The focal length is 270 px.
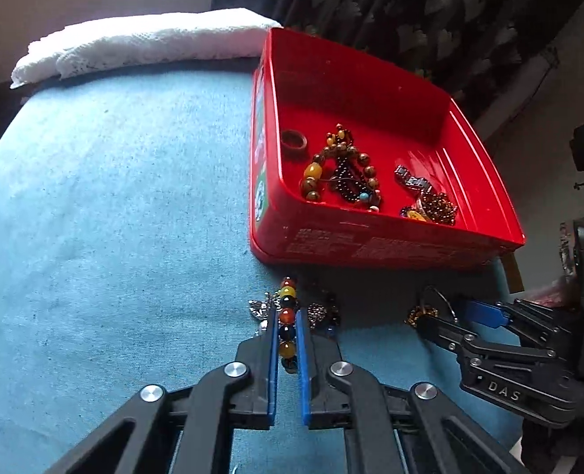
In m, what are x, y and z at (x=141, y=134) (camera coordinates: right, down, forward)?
(-0.123, -0.086, 0.188)

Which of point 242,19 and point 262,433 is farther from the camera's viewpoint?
point 242,19

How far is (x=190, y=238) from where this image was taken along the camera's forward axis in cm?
16.5

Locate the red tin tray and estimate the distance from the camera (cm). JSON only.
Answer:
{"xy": [375, 249], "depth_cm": 16.4}

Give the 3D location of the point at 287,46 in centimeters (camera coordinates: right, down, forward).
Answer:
(-0.3, -20.0, 23.5)

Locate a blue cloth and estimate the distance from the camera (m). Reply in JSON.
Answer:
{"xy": [108, 209], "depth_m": 0.153}

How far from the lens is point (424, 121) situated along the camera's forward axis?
0.323 m

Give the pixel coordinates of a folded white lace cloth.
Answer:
[144, 41]

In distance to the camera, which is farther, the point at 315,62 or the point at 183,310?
the point at 315,62

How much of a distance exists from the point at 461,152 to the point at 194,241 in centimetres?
31.5

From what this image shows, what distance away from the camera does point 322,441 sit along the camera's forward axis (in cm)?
12.9

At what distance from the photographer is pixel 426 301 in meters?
0.202

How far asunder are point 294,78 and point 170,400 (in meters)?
0.311

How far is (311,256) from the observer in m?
0.165

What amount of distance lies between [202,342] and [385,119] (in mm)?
322

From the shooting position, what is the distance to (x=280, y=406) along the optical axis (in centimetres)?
13.4

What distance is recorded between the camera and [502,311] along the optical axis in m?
0.166

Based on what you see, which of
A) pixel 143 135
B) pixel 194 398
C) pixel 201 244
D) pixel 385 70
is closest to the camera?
pixel 194 398

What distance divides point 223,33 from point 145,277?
271 millimetres

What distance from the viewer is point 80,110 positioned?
7.09 inches
